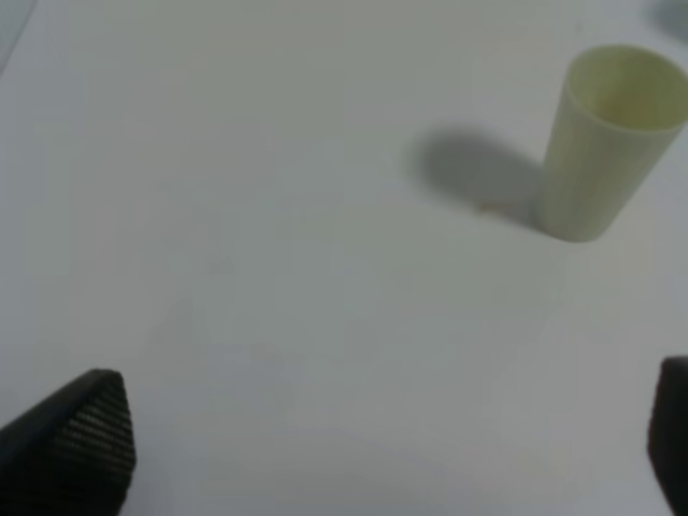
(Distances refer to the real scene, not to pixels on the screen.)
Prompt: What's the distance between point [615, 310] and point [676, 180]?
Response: ~12.6 centimetres

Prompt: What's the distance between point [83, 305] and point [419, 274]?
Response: ~19.5 centimetres

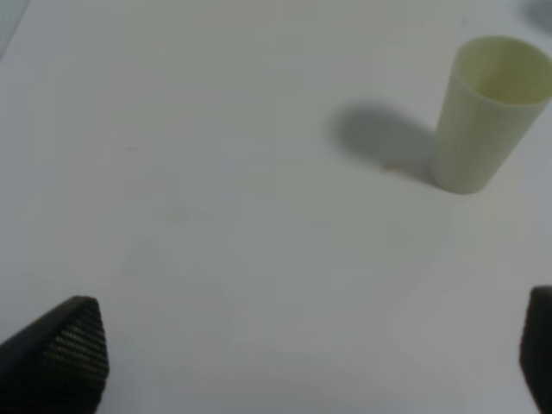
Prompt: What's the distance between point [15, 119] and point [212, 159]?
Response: ~17.9 centimetres

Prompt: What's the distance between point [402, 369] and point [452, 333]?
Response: ~4.3 centimetres

